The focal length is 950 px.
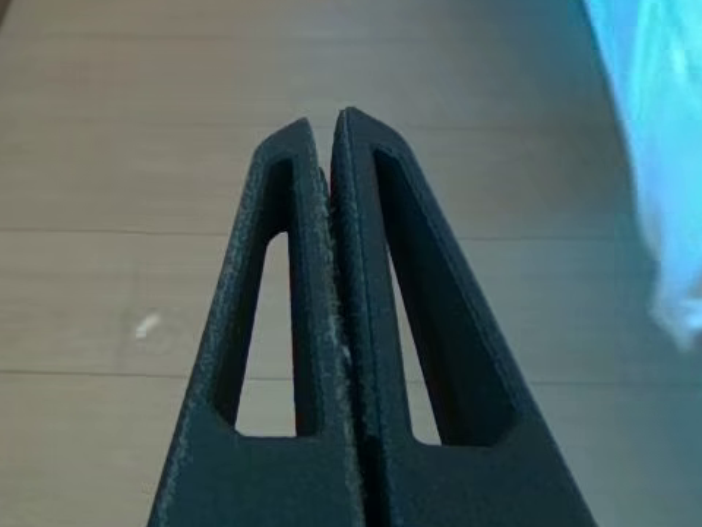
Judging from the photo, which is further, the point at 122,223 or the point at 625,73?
the point at 122,223

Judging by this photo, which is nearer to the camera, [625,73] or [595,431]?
[625,73]

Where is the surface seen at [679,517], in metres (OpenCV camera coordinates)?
(0.283, 0.220, 0.887)

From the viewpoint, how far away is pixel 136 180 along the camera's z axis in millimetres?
1137

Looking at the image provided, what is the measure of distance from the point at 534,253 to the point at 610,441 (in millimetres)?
239

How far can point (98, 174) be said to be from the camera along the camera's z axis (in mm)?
1141

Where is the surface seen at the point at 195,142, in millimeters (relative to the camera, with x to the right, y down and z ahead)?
(-199, -153, 1189)

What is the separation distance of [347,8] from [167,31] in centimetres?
27.2

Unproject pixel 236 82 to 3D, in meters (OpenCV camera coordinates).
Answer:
(-0.158, -0.247, 1.277)

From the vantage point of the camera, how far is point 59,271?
1.03 metres

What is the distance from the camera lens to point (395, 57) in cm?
133.0

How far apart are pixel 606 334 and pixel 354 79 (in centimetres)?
49.3

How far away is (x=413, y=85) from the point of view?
4.232 ft

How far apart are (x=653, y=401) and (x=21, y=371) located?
2.047 feet

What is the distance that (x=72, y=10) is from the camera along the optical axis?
137.3cm

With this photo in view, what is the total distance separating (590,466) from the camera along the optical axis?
36.46 inches

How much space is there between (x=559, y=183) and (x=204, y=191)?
0.43 metres

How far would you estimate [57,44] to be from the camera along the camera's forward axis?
51.74 inches

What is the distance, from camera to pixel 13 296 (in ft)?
3.30

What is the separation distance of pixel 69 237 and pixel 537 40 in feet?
2.37
